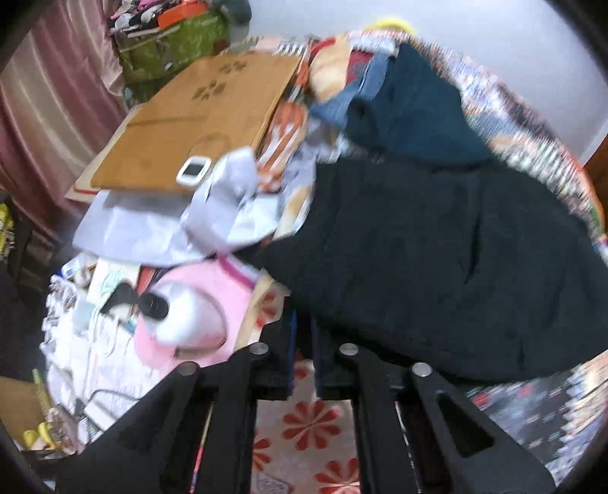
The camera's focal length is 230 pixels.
> What's the range from the camera to pixel <364, 51>, in cm?
39.7
> Where in the image do you see the wooden lap desk, and how far from the camera (in cm)?
<198, 114>, 34.7 cm
> Depth to pixel <399, 167>, please. Answer in cm.
21.8
